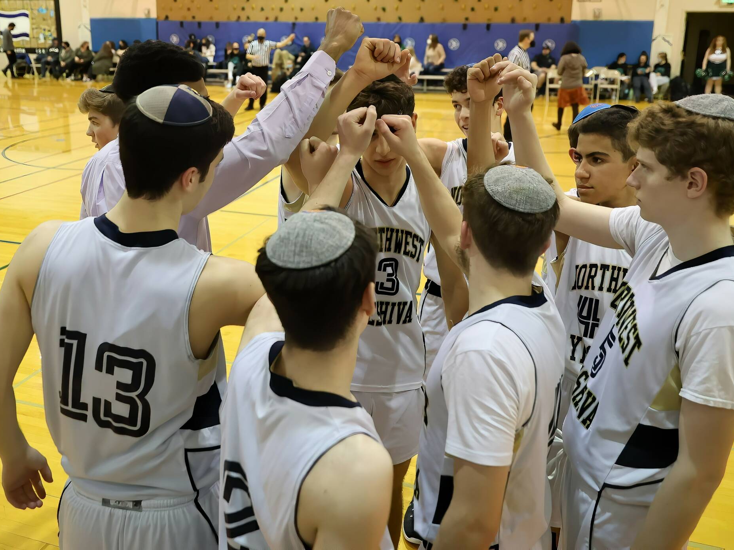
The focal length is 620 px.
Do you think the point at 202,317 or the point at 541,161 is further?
the point at 541,161

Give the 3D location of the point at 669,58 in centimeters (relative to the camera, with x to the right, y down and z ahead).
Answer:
(1019, -730, 2116)

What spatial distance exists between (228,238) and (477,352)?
631cm

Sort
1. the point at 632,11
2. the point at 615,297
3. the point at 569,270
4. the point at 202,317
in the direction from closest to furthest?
the point at 202,317, the point at 615,297, the point at 569,270, the point at 632,11

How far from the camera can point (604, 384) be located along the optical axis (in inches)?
80.9

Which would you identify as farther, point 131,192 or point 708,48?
point 708,48

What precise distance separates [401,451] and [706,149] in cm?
184

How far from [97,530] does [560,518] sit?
195cm

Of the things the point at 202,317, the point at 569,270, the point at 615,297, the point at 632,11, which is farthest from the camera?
the point at 632,11

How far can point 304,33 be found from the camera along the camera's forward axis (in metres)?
24.1

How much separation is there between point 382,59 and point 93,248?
128cm

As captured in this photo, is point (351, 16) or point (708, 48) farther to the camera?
point (708, 48)

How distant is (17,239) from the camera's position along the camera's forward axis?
23.8ft

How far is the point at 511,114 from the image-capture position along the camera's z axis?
8.14ft

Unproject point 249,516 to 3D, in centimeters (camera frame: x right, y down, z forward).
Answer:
(-28, 57, 147)

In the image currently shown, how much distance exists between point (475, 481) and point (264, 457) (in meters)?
0.54

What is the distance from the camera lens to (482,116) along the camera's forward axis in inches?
102

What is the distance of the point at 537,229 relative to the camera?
1713mm

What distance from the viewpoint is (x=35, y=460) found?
2000mm

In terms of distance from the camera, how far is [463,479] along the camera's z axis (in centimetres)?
156

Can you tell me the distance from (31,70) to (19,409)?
26755 millimetres

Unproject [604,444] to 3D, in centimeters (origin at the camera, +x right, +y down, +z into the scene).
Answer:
(76, 54, 201)

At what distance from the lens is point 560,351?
1.79m
